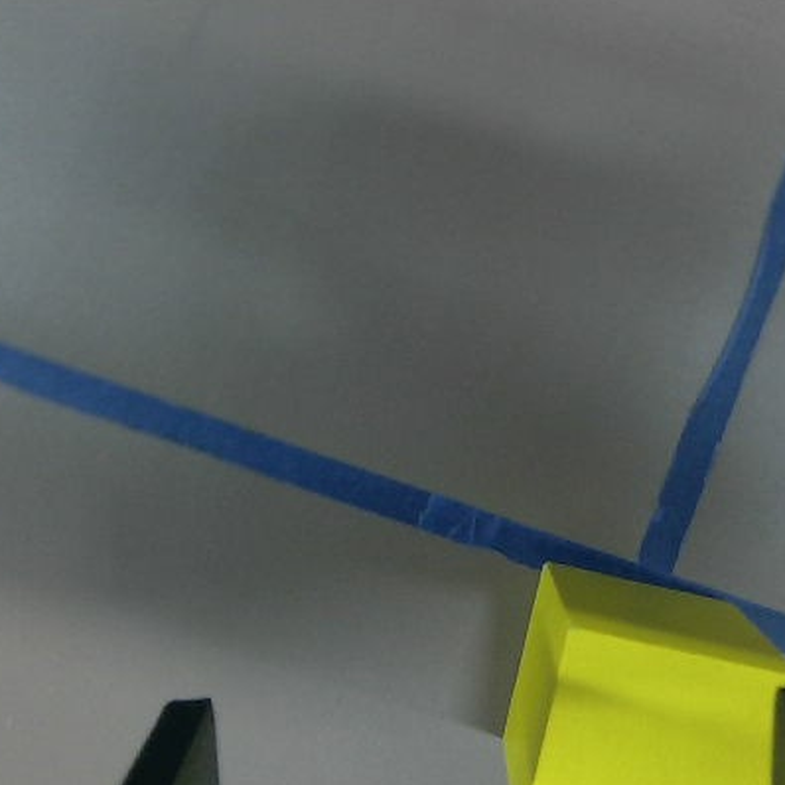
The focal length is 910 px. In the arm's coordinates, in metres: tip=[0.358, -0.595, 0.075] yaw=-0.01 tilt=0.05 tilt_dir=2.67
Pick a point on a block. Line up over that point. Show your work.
Block: at (638, 732)
Going straight down, the gripper lands at: (479, 582)
Gap right in the image ≈ 0.031 m
Gap up in the image ≈ -0.017 m
Image right, in the arm's axes = (cos(yaw), sin(yaw)) = (cos(-0.01), sin(-0.01)) = (1.000, -0.010)
Image up, in the arm's axes = (-sin(yaw), cos(yaw)) = (0.010, 1.000)
Move = gap right × image right + gap up × image up = 0.031 × (1.000, -0.010) + (-0.017) × (0.010, 1.000) = (0.031, -0.017) m
Goal = tip + move = (0.358, -0.595) + (0.031, -0.017) = (0.389, -0.612) m
Distance to move = √(0.031² + (-0.017)²) = 0.035 m
Already lined up (within 0.02 m)? 0.035 ≥ 0.02, so no
